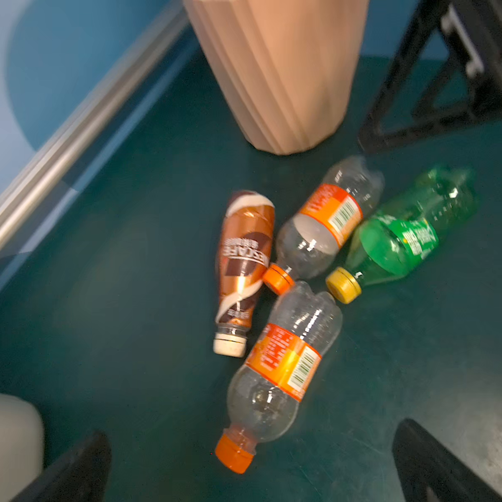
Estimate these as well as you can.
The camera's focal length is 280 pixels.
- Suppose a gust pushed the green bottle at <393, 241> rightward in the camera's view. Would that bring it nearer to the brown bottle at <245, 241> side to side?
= no
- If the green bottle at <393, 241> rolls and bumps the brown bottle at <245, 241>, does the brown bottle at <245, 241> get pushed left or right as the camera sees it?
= left
